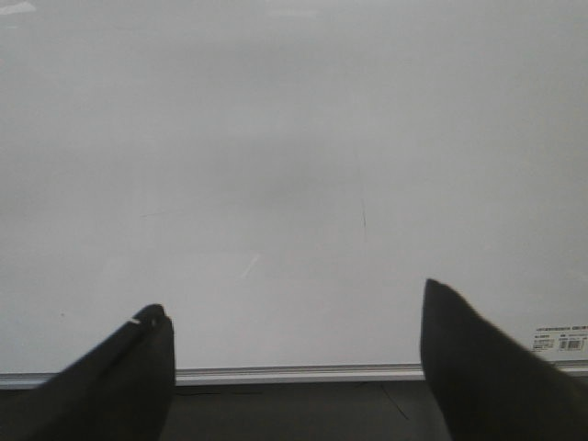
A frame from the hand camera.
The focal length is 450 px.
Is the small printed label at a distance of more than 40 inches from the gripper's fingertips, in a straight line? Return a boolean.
false
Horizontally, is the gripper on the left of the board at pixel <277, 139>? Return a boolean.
false
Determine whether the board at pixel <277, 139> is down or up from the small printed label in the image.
up
